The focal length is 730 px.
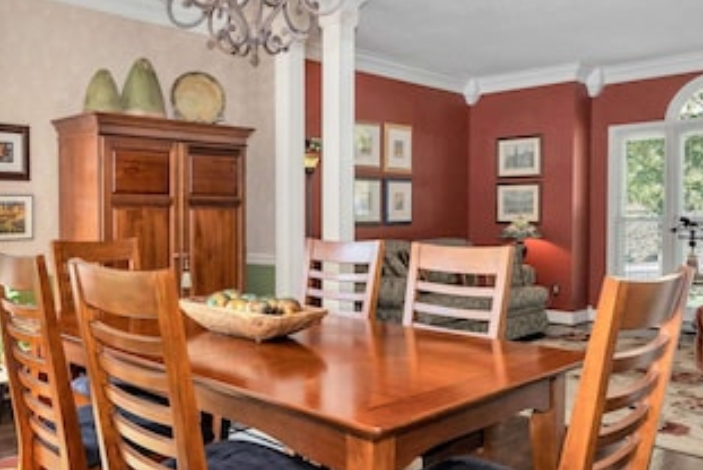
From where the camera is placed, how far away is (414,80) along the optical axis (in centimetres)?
745

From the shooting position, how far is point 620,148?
7.73 meters

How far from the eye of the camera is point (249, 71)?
547 cm

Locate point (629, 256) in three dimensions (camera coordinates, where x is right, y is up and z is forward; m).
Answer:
(2.78, -0.22, 7.76)

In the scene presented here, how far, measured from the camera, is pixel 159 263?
165 inches

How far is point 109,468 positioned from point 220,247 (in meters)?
2.86

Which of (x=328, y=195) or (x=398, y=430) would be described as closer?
(x=398, y=430)

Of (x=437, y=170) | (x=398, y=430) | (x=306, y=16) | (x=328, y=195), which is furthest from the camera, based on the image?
(x=437, y=170)

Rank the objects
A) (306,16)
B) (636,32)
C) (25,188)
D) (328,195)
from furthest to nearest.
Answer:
(636,32)
(328,195)
(25,188)
(306,16)

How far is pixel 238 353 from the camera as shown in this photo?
2.05 m

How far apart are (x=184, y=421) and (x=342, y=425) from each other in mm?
328

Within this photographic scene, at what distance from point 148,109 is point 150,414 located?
9.98 ft

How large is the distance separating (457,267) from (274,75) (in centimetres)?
337

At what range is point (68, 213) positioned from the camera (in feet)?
13.8

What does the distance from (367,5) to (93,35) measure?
195 centimetres

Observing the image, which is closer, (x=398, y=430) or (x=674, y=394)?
(x=398, y=430)

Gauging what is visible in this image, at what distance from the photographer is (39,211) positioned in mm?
4208

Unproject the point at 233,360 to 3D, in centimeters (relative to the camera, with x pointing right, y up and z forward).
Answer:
(-33, -34, 196)

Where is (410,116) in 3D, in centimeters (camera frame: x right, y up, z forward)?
(56, 119, 743)

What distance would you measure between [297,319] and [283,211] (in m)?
3.09

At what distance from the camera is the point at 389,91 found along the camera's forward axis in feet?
23.5

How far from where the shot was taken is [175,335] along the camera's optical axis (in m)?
1.44

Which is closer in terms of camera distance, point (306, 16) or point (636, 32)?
point (306, 16)
